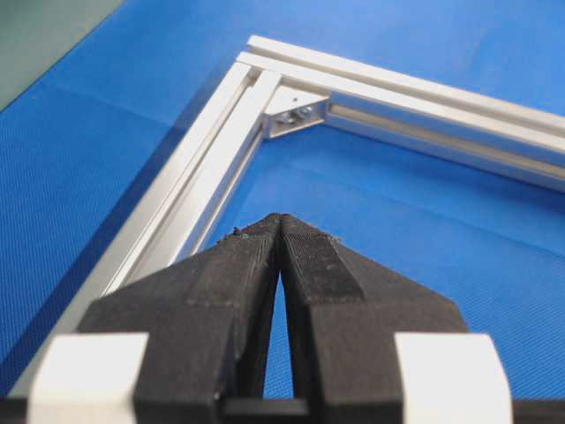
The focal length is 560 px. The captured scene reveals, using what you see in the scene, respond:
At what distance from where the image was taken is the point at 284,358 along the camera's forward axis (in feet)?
0.76

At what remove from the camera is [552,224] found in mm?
303

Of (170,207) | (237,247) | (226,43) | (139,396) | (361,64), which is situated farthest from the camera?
(226,43)

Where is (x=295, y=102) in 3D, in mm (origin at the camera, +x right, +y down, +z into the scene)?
(13, -58, 309)

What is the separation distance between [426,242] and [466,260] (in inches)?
0.82

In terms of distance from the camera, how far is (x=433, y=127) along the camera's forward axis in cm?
31.3

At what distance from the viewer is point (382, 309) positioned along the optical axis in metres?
0.07

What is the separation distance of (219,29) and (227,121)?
127mm

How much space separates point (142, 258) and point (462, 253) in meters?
0.16

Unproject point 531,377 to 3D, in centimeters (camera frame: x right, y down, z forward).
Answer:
(11.2, 7.3, 24.2)

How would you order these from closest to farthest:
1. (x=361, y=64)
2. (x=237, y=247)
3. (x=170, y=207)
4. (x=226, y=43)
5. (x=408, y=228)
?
1. (x=237, y=247)
2. (x=170, y=207)
3. (x=408, y=228)
4. (x=361, y=64)
5. (x=226, y=43)

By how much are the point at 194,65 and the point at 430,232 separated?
0.598ft

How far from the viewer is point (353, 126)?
1.060 ft

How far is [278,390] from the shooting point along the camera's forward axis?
0.737 ft

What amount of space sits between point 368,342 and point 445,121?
257 mm

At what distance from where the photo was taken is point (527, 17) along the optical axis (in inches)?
16.95

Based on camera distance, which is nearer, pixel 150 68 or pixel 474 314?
pixel 474 314

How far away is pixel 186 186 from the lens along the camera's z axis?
258mm

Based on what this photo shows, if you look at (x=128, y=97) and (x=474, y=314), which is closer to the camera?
(x=474, y=314)

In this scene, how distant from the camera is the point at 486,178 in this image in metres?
0.32

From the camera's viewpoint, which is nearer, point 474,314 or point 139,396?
point 139,396

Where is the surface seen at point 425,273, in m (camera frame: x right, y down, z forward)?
(0.074, 0.031, 0.271)

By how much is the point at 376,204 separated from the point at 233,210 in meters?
0.07
